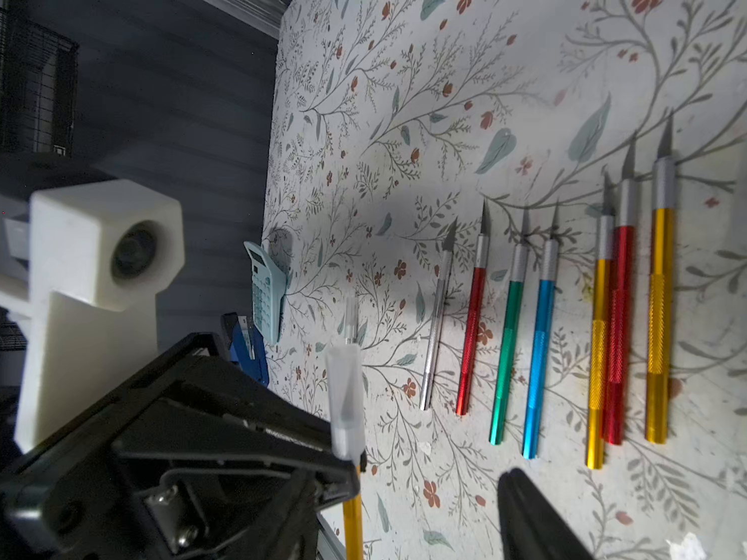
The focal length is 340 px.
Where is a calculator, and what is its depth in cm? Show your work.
Location: (268, 276)
Opposite edges: (263, 249), (274, 344)
Span in pixels = √((274 − 263)² + (344 − 249)²) = 96 px
True span ≈ 14.0 cm
Depth = focal length × true span ÷ span in pixels = 340 × 14.0 ÷ 96 = 49.6 cm
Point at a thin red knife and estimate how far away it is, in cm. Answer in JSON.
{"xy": [485, 218], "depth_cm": 22.5}
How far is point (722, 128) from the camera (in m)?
0.136
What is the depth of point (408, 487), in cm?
27.4
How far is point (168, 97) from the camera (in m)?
0.595
